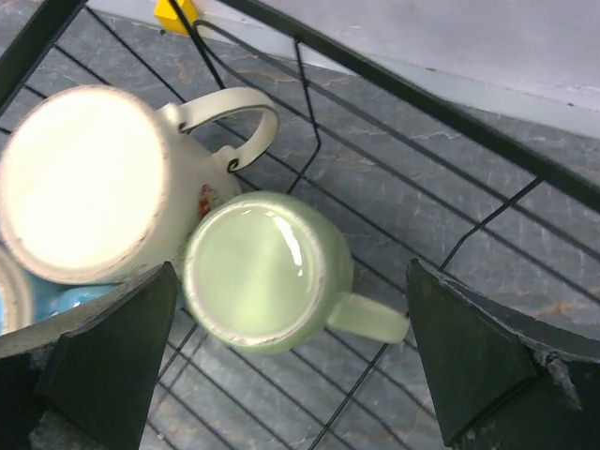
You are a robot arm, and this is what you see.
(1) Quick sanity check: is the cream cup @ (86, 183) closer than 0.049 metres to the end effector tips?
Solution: no
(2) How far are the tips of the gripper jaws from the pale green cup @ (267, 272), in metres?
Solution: 0.049
